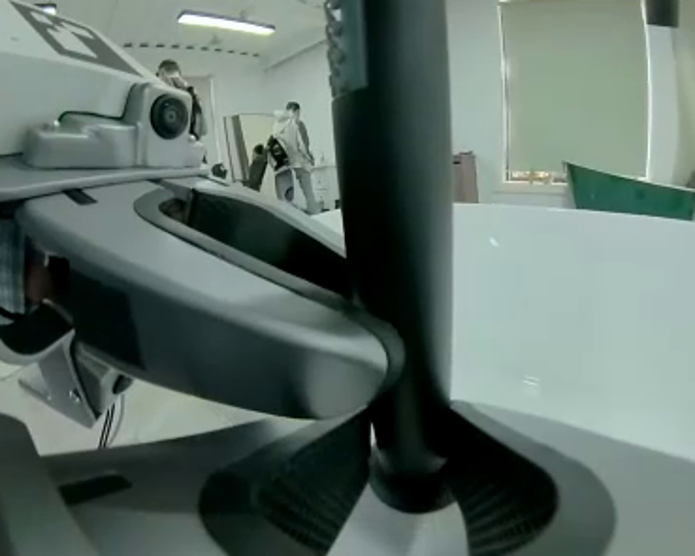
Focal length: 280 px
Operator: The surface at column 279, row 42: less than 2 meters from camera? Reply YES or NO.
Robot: NO
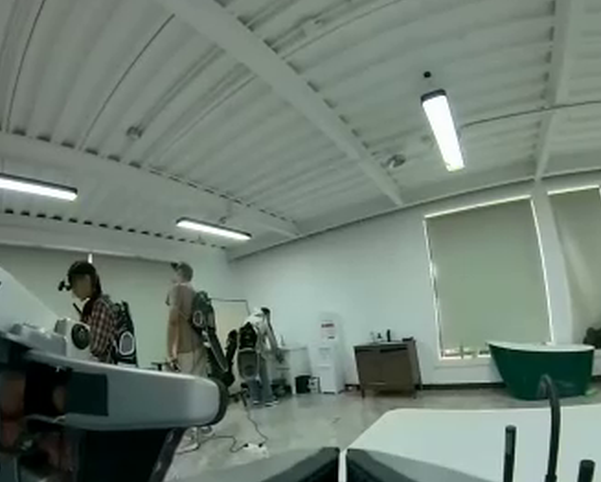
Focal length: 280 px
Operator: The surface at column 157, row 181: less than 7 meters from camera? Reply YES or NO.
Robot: YES
